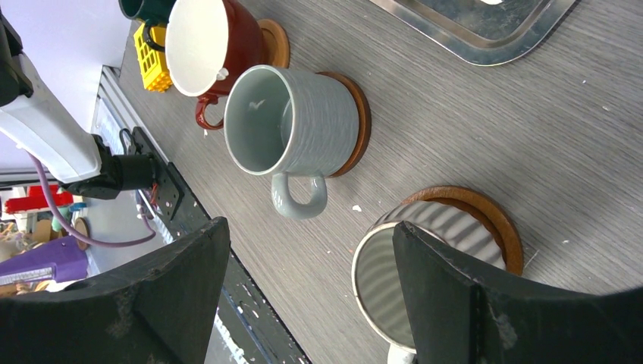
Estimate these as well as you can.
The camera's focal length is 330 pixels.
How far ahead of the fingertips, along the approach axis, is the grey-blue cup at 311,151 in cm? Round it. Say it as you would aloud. Eleven centimetres
